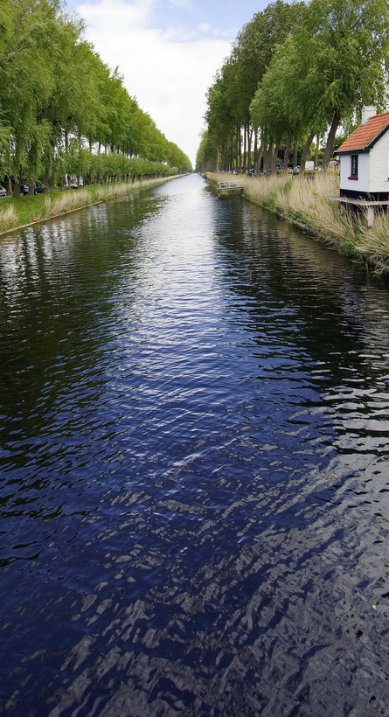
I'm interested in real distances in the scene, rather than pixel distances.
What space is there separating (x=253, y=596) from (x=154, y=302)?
40.0ft

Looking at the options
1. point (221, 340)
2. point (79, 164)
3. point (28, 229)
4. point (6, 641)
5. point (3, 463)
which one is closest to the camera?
point (6, 641)

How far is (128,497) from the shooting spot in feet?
21.0

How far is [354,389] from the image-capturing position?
9.30 m

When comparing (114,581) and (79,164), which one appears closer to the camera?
(114,581)

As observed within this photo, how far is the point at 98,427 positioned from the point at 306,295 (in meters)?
9.42

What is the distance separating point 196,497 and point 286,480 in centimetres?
116

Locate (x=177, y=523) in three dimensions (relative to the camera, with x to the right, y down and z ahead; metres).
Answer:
(-0.19, 1.85, 5.90)

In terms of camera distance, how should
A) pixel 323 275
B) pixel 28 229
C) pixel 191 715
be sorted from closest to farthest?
pixel 191 715, pixel 323 275, pixel 28 229

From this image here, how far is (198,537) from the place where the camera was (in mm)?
5657

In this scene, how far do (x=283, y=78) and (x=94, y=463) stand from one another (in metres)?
39.6

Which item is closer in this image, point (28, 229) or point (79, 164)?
point (28, 229)

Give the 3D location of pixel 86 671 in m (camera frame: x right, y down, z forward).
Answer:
(-0.86, 2.50, 4.14)

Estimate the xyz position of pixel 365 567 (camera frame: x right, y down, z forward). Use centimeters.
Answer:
(167, 203, 510)

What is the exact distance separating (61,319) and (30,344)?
2016mm

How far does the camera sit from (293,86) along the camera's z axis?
38298mm

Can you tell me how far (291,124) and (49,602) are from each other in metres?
46.3

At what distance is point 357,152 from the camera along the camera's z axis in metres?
24.8

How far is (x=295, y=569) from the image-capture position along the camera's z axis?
5100mm

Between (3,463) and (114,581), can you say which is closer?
(114,581)

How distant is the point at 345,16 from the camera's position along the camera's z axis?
114 ft

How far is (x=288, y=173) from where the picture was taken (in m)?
50.5

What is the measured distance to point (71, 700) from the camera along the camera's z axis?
3905 millimetres
